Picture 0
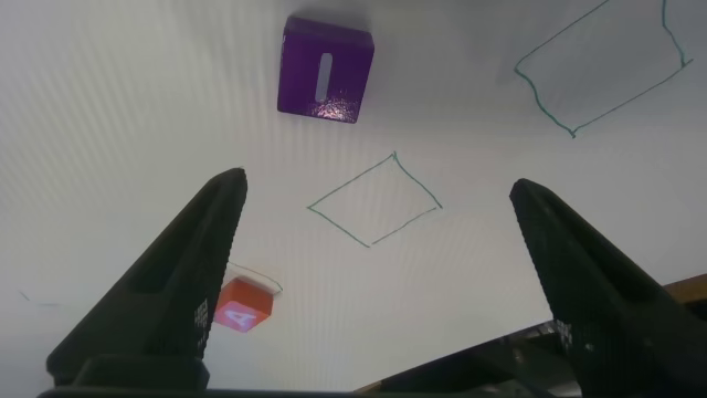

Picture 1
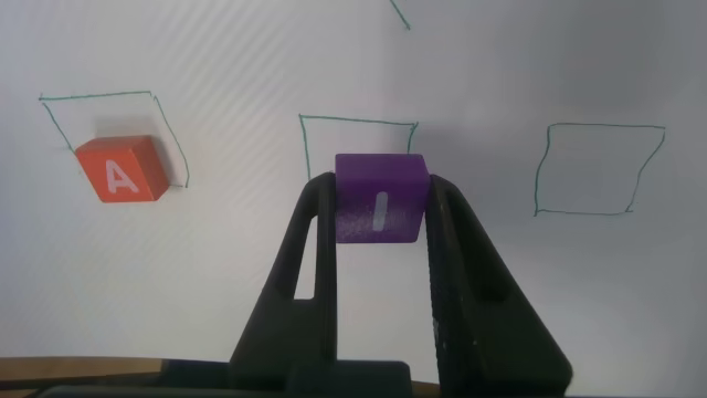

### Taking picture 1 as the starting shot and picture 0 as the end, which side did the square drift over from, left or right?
right

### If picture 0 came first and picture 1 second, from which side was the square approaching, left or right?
left

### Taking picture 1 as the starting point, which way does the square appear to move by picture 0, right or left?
left

